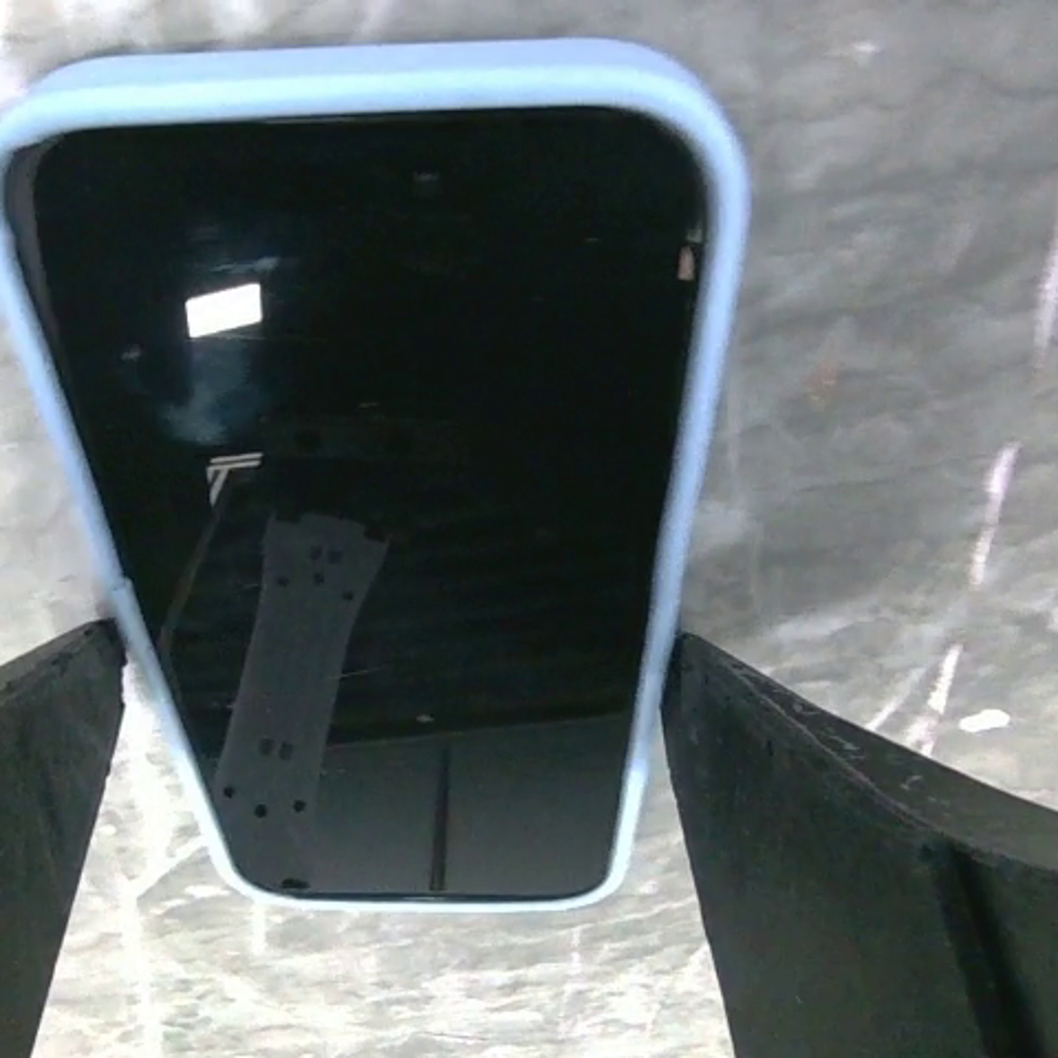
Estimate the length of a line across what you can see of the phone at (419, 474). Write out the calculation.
Real span ≈ 8.3 cm
Edges: (67, 474), (704, 474)
Span in pixels = 704 - 67 = 637 px
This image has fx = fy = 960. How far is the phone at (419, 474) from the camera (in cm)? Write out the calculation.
Depth = focal length × real span / span in pixels = 960 × 8.3 / 637 = 12.5 cm
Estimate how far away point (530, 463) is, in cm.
12.0
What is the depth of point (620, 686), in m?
0.146
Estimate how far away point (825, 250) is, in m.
0.105
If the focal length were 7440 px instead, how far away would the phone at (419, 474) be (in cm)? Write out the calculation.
Depth = focal length × real span / span in pixels = 7440 × 8.3 / 637 = 96.9 cm
